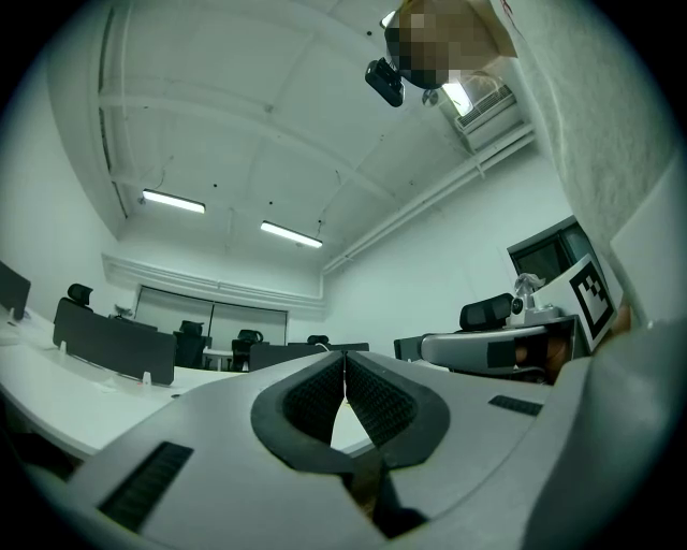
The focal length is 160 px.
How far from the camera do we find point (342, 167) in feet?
7.493

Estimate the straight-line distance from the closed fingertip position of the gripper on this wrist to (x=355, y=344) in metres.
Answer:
1.123

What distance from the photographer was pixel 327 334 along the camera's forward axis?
4231 mm

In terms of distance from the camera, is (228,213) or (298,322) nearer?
(228,213)

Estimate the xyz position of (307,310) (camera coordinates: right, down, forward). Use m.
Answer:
(-0.972, 1.007, 4.349)

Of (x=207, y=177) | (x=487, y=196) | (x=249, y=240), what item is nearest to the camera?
(x=487, y=196)

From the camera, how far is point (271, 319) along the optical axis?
12.759ft

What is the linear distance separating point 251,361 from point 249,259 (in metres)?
3.666

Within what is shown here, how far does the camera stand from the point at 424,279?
255.7cm

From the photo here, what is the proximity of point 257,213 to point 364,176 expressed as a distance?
212.2 cm

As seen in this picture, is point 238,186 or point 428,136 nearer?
point 428,136

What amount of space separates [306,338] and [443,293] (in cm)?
336.0

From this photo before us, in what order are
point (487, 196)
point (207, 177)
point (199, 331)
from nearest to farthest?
1. point (199, 331)
2. point (487, 196)
3. point (207, 177)

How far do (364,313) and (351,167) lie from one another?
2.801m

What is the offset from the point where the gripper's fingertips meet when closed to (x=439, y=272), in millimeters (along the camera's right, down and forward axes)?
(1523, -84, 2262)

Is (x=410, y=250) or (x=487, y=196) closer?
(x=487, y=196)

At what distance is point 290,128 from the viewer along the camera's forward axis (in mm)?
1783

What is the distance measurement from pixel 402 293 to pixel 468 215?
1.718 meters

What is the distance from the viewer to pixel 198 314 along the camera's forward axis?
2919mm

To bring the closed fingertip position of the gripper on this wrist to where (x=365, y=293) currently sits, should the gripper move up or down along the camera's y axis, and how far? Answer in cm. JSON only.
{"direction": "down", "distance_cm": 37.6}

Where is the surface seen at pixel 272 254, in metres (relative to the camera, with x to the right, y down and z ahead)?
(-1.907, -0.544, 4.169)

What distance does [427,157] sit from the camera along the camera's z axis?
2.207 m

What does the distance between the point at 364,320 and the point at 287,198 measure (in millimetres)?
2942

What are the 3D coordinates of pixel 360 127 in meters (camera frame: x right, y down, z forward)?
(0.241, -2.080, 1.842)

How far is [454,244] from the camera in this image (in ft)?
7.345

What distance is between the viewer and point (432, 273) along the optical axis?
2.474 metres

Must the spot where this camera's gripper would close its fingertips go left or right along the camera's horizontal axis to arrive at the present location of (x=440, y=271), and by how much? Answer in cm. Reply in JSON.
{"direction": "right", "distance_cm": 153.5}
